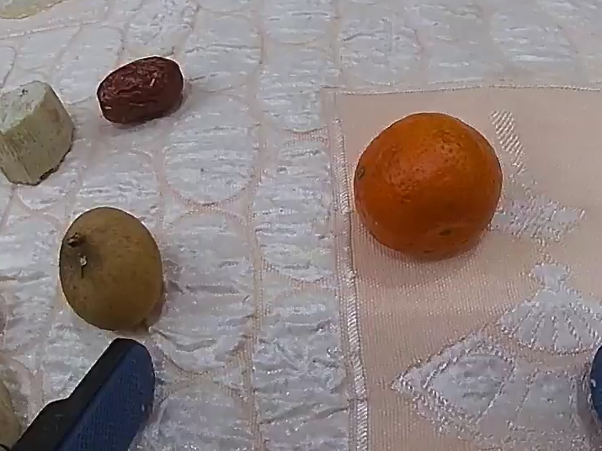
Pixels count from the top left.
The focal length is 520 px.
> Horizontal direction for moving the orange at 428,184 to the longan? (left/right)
left
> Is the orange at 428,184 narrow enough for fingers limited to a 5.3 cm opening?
yes
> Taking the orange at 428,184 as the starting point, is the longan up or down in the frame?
down
